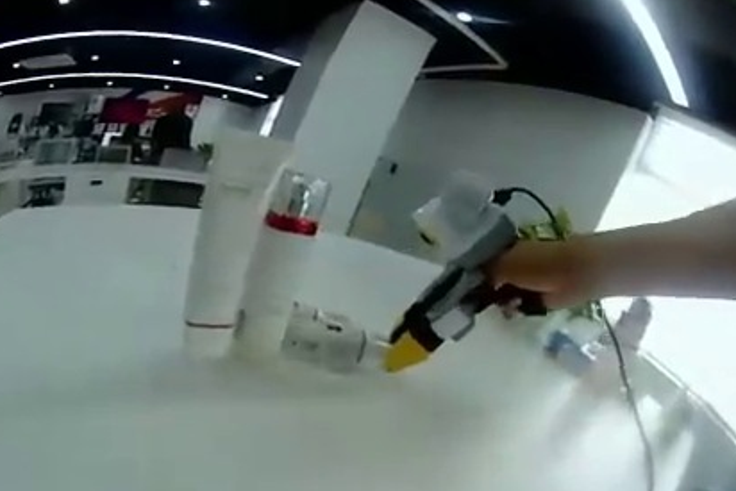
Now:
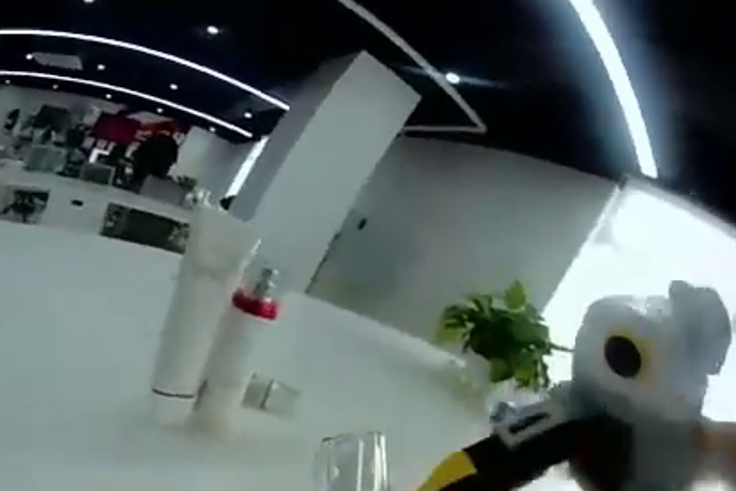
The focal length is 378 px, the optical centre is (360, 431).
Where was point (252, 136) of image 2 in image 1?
[268, 97]
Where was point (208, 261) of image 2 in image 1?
[234, 178]
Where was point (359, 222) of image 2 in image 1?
[390, 167]
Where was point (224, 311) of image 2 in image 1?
[257, 232]
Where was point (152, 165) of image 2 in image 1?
[169, 138]
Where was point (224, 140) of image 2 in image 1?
[239, 105]
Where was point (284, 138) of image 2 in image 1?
[301, 93]
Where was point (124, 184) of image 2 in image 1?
[142, 160]
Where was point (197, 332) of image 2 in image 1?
[229, 255]
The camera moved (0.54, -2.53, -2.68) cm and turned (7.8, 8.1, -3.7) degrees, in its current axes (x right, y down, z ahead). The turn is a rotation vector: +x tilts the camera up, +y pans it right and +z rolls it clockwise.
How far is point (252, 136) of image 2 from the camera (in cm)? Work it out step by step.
Same point in image 1: (268, 97)
Lens distortion: too large to triangulate
Depth by eye: about 426.3 cm
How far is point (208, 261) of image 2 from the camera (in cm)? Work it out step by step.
Same point in image 1: (234, 178)
Lens distortion: too large to triangulate
Depth by eye: about 24.6 cm
